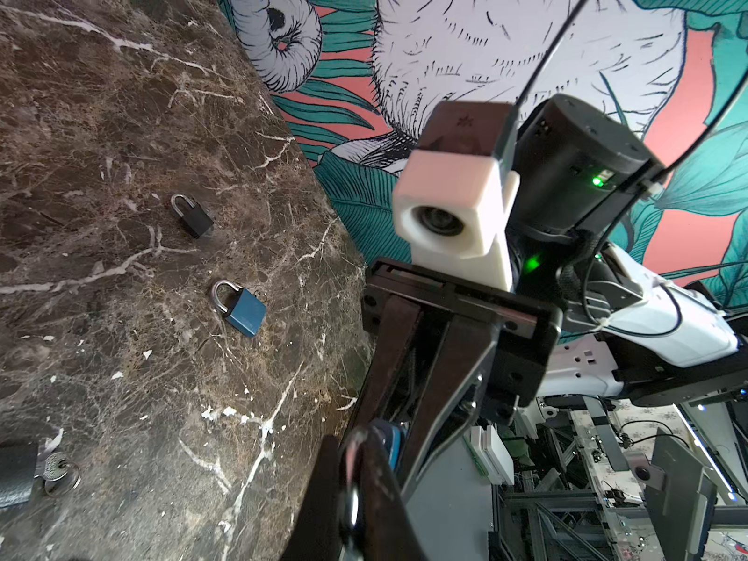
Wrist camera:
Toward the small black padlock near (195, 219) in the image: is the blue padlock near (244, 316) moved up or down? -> up
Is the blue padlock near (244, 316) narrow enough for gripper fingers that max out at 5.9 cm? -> yes
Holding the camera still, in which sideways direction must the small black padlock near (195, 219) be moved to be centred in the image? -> right
